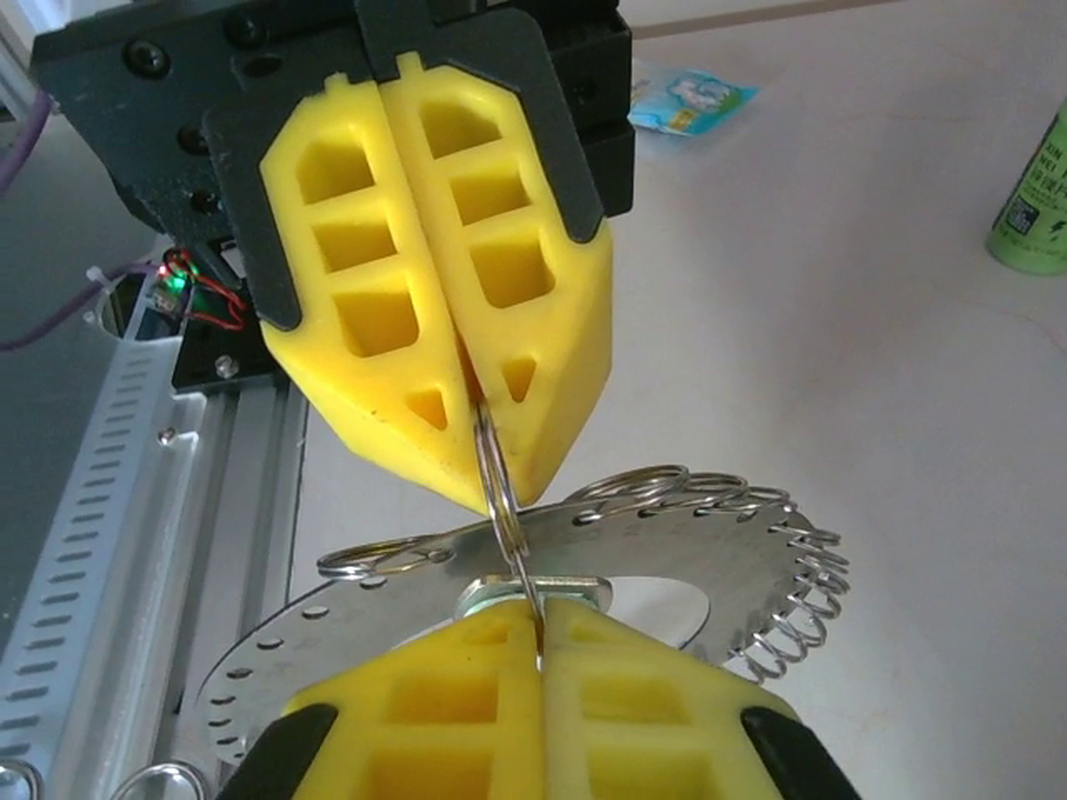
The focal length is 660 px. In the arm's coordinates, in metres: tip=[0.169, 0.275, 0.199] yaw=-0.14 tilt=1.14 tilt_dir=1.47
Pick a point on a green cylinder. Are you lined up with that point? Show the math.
Green cylinder: at (1027, 237)
Going straight down, the gripper lands: below the picture
Gap right in the picture ≈ 0.267 m
Gap up in the picture ≈ 0.273 m
Picture right, in the arm's axes = (cos(yaw), sin(yaw)) = (cos(-0.14), sin(-0.14)) = (0.990, -0.140)
Picture up, in the arm's axes = (-sin(yaw), cos(yaw)) = (0.140, 0.990)
Move = gap right * picture right + gap up * picture up = 0.267 * (0.990, -0.140) + 0.273 * (0.140, 0.990) = (0.303, 0.233) m
Target = tip + move = (0.169, 0.275) + (0.303, 0.233) = (0.472, 0.508) m
Distance to move = sqrt(0.303^2 + 0.233^2) = 0.382 m
Lined up (within 0.02 m)? 0.382 >= 0.02, so no
